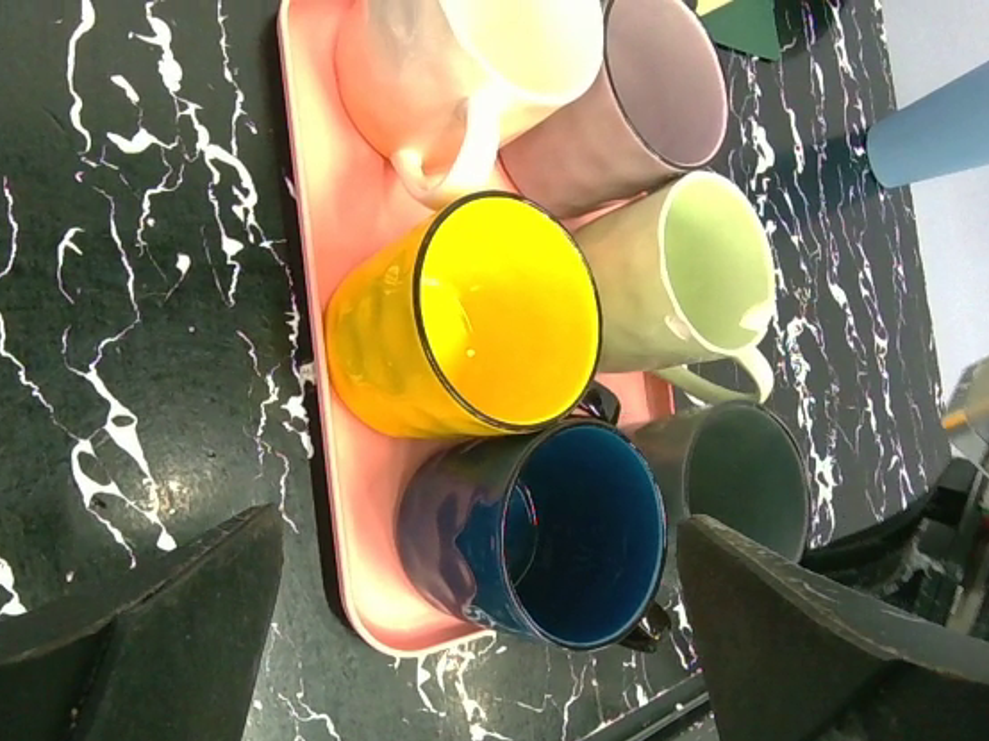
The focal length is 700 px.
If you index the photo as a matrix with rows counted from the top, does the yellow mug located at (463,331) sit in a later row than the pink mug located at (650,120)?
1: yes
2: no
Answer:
1
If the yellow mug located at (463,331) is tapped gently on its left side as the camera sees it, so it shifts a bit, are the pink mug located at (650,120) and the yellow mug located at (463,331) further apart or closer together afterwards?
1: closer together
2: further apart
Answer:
1
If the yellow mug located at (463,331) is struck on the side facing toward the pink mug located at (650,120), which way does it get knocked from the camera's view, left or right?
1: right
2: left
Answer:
2
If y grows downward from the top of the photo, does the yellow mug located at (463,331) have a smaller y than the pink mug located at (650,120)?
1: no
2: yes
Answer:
1
